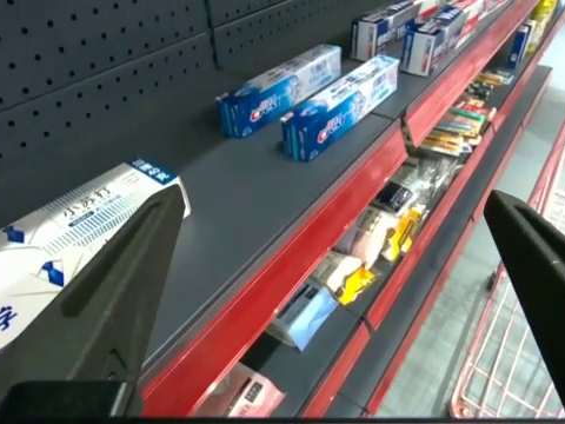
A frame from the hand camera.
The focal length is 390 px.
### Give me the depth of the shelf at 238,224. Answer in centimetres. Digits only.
33.2

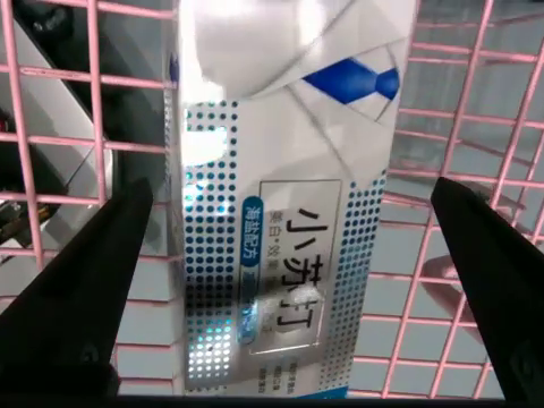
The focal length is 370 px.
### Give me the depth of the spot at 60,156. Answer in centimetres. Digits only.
51.8

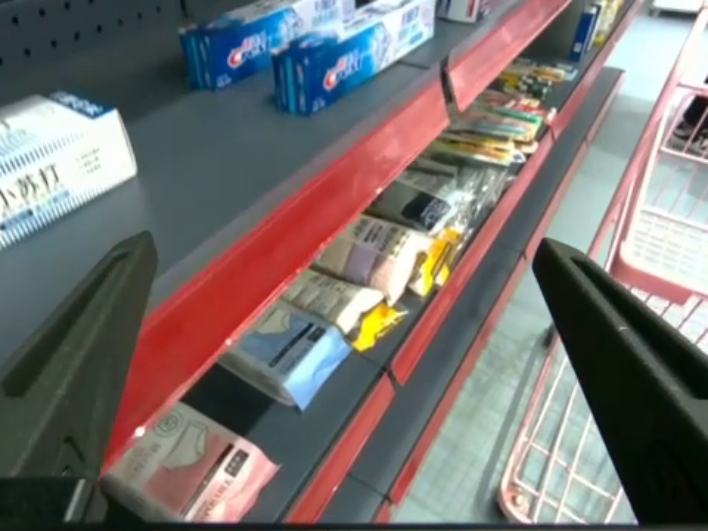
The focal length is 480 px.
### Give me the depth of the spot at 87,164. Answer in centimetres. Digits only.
25.1

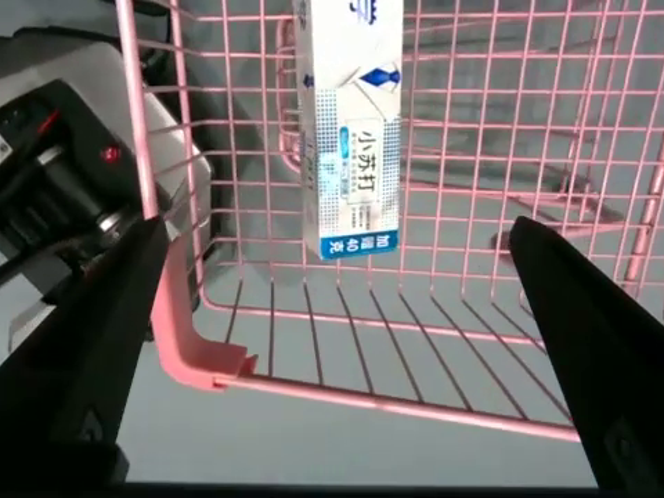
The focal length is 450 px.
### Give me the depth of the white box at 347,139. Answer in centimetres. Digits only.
28.6

